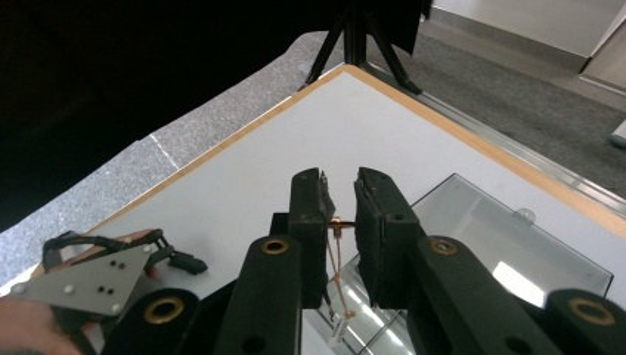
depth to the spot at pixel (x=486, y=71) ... 59 in
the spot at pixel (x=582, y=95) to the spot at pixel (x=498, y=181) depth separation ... 37 in
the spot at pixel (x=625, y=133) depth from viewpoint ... 46 in
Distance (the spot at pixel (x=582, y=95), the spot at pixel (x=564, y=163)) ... 16 in
